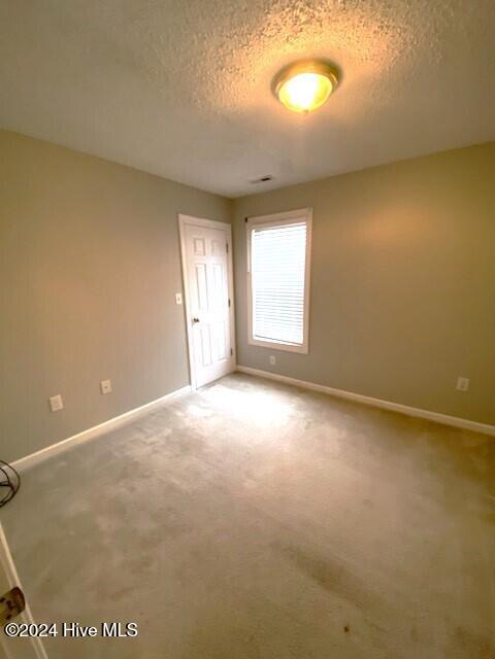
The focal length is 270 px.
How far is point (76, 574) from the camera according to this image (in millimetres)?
1379

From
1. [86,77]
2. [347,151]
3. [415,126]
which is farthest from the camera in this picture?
[347,151]

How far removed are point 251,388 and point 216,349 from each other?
0.73 meters

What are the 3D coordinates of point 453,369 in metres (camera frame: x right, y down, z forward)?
(1.90, 0.37, 2.51)

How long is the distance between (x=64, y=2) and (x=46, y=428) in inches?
99.5

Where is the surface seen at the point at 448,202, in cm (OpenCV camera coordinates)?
(172, -109, 233)

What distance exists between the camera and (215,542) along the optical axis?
152 centimetres

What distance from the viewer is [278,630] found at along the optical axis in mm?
1153

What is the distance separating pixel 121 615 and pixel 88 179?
284 cm

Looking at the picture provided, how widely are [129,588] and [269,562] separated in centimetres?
69

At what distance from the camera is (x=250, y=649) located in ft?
3.61

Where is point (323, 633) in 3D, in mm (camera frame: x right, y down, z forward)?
(317, 1276, 1141)

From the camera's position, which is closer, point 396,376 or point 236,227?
point 396,376

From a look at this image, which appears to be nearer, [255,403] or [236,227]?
[255,403]

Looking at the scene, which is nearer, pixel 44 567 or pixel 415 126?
pixel 44 567

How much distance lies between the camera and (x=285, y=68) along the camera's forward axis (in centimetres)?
136

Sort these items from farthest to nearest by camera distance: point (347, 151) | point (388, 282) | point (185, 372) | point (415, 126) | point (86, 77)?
1. point (185, 372)
2. point (388, 282)
3. point (347, 151)
4. point (415, 126)
5. point (86, 77)

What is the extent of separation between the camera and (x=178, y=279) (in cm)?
310

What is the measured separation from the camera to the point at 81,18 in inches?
42.5

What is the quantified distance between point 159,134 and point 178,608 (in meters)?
2.77

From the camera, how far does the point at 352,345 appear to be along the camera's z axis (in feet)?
9.89

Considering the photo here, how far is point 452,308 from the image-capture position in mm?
2432

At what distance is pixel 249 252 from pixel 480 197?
91.3 inches
